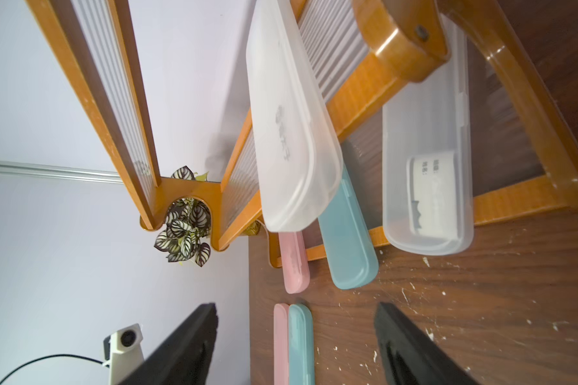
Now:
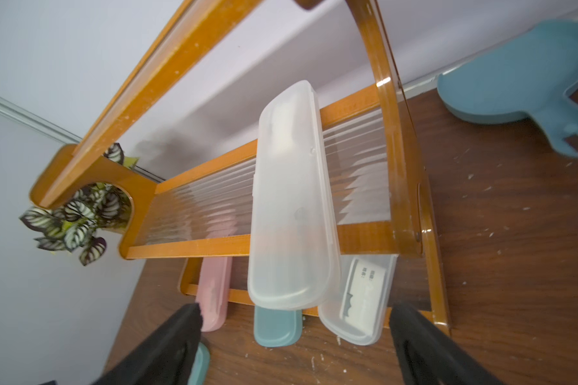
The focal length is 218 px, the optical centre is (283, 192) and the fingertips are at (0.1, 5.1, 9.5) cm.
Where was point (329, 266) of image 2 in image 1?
[309, 146]
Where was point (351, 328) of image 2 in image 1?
[429, 239]
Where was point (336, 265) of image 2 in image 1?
[321, 142]
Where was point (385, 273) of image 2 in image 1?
[454, 155]
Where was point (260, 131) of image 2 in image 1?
[247, 69]
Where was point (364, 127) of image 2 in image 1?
out of view
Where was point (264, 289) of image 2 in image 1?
[272, 210]
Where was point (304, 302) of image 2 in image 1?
[300, 198]
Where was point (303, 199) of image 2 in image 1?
[280, 97]
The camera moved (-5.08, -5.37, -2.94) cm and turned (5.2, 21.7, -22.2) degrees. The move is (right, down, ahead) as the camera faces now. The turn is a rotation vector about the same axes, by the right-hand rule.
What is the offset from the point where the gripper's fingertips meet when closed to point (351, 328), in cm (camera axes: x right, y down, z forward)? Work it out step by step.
Match in image 1: (429, 239)
Lens distortion: small
With the camera's turn undone = (429, 239) rotated by (-5.2, -21.7, 22.2) degrees = (307, 284)
Shift in x = 307 - 351 = -44 px
Pixels from centre = 307 - 283 = 24 px
Depth = (focal length · move right - pixels from centre · move ahead) / shift = (218 · (-5.08) - 24 · (-2.94)) / (-44) = (-1107.44 - (-70.56)) / (-44) = -1036.88 / (-44) = 23.6 cm
Right of the camera ≈ 7.3 cm
Down from the camera ≈ 13.8 cm
From the fingertips = (right, down, depth) - fingertips = (7.3, 13.8, 23.6) - (0.1, 5.1, 9.5) = (7.2, 8.7, 14.1) cm
Would the fingertips close on that exact spot? no
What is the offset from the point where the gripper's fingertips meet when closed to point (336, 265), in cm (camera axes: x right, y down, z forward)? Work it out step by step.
Match in image 1: (321, 142)
Lens distortion: small
With the camera's turn undone = (321, 142) rotated by (-5.2, -21.7, 22.2) degrees = (252, 164)
Shift in y = 164 - 265 = -101 px
Pixels from centre = 164 - 192 = -28 px
Depth = (focal length · move down - pixels from centre · move ahead) / shift = (218 · (-5.37) - (-28) · (-2.94)) / (-101) = (-1170.66 - 82.32) / (-101) = -1252.98 / (-101) = 12.4 cm
Right of the camera ≈ 3.0 cm
Down from the camera ≈ 3.9 cm
From the fingertips = (right, down, depth) - fingertips = (3.0, 3.9, 12.4) - (0.1, 5.1, 9.5) = (2.9, -1.2, 2.9) cm
Would the fingertips close on that exact spot? no
